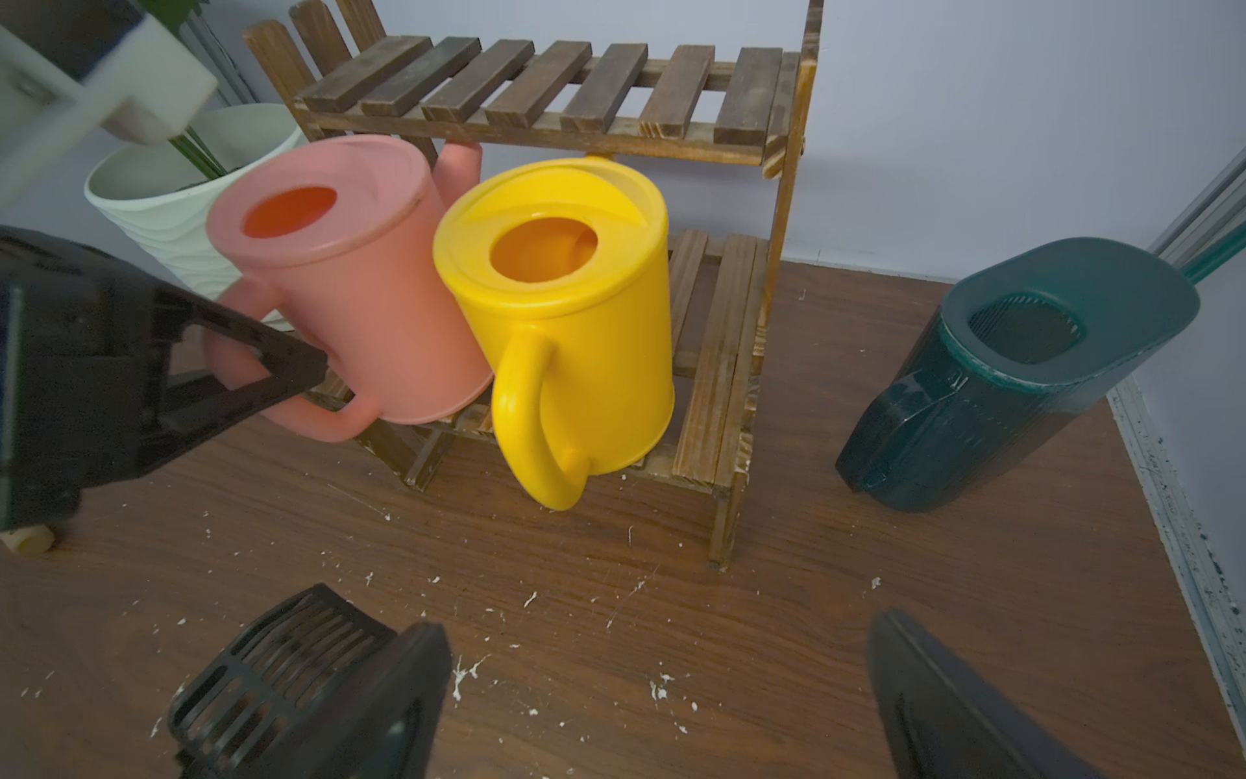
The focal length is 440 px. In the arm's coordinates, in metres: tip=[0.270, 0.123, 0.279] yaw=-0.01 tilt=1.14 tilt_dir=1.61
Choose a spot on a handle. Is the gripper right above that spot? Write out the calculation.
Handle: pixel (551, 477)
Spot straight below the gripper: (688, 727)
Error right in the image ≈ -0.044 m
Error up in the image ≈ 0.065 m
Image right, in the arm's axes = (cos(yaw), sin(yaw)) = (cos(-0.01), sin(-0.01)) = (1.000, -0.010)
Image up, in the arm's axes = (-sin(yaw), cos(yaw)) = (0.010, 1.000)
Move = error right * image right + error up * image up = -0.044 * (1.000, -0.010) + 0.065 * (0.010, 1.000) = (-0.043, 0.065) m
New position = tip + move = (0.270, 0.123) + (-0.043, 0.065) = (0.227, 0.188) m
Length of the move = sqrt((-0.043)^2 + 0.065^2) = 0.078 m
Lined up (within 0.02 m)? 0.078 >= 0.02, so no
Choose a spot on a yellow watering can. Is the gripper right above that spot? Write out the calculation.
Yellow watering can: pixel (551, 241)
Spot straight below the gripper: (688, 727)
Error right in the image ≈ -0.040 m
Error up in the image ≈ 0.143 m
Image right, in the arm's axes = (cos(yaw), sin(yaw)) = (cos(-0.01), sin(-0.01)) = (1.000, -0.010)
Image up, in the arm's axes = (-sin(yaw), cos(yaw)) = (0.010, 1.000)
Move = error right * image right + error up * image up = -0.040 * (1.000, -0.010) + 0.143 * (0.010, 1.000) = (-0.039, 0.143) m
New position = tip + move = (0.270, 0.123) + (-0.039, 0.143) = (0.231, 0.266) m
Length of the move = sqrt((-0.039)^2 + 0.143^2) = 0.148 m
Lined up (within 0.02 m)? 0.148 >= 0.02, so no
